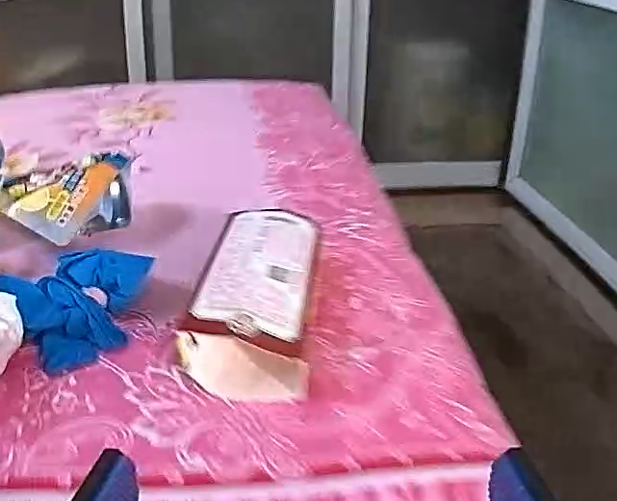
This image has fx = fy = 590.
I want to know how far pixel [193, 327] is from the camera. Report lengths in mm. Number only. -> 251
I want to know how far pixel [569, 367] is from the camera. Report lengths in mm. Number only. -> 1083
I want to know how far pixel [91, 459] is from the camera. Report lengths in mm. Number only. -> 221
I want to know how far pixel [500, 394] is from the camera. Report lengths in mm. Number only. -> 1014
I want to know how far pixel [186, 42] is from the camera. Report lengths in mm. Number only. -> 1239
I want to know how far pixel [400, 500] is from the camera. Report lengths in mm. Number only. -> 214
